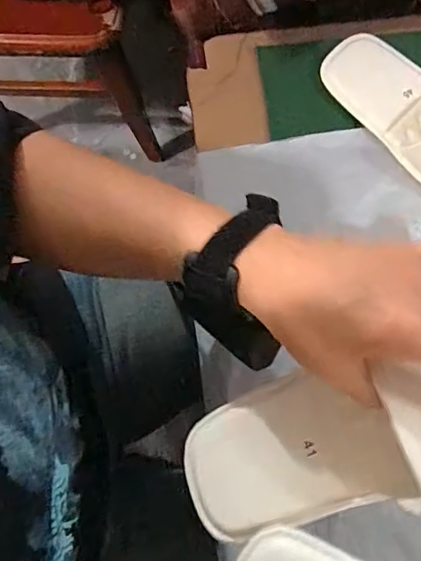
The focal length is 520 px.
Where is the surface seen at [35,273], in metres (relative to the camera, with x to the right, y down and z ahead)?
(-0.174, -0.011, 0.547)

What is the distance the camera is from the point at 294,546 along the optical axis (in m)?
0.314

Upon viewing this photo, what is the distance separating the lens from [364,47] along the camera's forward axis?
1.508 feet

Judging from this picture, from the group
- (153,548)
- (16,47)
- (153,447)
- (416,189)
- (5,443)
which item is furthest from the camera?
(16,47)

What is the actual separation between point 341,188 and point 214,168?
0.382ft

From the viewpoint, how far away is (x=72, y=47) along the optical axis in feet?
2.581

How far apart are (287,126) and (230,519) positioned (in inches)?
12.83

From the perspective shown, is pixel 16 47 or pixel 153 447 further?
pixel 16 47

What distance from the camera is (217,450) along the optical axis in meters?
0.351

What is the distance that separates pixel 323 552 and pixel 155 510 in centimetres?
26.4

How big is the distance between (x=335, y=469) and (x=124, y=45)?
2.586ft

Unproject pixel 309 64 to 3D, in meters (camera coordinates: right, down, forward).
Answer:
(0.095, -0.207, 0.469)

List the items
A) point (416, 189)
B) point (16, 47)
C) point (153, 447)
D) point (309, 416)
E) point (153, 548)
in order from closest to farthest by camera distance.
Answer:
point (309, 416) → point (416, 189) → point (153, 548) → point (153, 447) → point (16, 47)

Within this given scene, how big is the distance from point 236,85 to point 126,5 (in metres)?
0.434

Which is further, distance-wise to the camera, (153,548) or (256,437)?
(153,548)

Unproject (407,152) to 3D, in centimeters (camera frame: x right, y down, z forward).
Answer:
(17.0, -11.1, 42.3)

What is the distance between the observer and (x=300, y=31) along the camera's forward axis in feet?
1.592

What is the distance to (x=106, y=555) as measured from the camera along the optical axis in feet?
1.695

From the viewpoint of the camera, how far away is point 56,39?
78.3 centimetres

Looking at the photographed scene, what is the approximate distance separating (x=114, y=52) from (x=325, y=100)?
0.549m

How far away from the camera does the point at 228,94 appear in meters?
0.477

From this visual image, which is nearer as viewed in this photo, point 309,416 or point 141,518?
point 309,416

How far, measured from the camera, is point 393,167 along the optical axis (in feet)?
1.437
